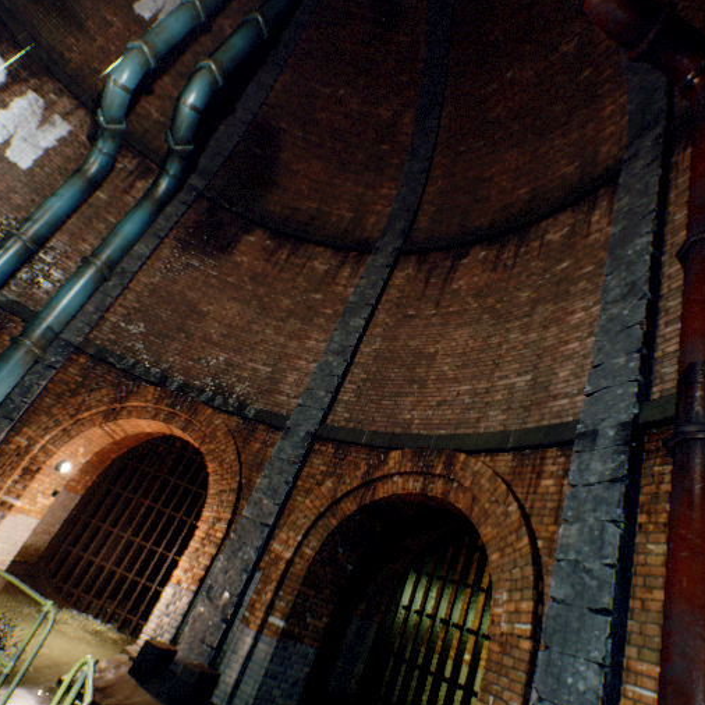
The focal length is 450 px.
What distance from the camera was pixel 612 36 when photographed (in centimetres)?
569

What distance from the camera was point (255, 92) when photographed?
12758 millimetres

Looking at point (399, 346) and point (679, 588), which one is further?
point (399, 346)

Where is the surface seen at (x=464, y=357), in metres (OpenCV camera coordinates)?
(1.96, 0.11, 7.77)

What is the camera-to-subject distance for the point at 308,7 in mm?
12670

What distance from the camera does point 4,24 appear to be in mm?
9932

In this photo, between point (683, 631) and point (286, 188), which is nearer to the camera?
point (683, 631)

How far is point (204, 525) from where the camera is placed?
7.92 m

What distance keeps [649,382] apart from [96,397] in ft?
30.8

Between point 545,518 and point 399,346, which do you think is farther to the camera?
point 399,346

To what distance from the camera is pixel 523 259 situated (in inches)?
329

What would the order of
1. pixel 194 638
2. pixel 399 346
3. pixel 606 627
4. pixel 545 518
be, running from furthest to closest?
pixel 399 346
pixel 194 638
pixel 545 518
pixel 606 627

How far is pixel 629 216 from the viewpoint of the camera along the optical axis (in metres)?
6.31

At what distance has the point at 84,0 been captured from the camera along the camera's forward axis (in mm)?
10999

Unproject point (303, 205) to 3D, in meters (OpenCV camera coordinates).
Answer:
(-1.33, -3.91, 12.40)

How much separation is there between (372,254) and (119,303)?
231 inches

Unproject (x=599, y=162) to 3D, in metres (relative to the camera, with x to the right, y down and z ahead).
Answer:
(4.46, -3.39, 8.24)

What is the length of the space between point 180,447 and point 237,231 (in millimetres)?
5785

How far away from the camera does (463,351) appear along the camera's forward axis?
788 cm

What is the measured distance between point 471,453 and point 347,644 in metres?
4.75

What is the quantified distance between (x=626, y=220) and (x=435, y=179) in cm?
615

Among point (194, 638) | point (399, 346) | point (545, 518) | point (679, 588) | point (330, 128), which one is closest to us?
point (679, 588)

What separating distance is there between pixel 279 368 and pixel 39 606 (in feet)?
22.8
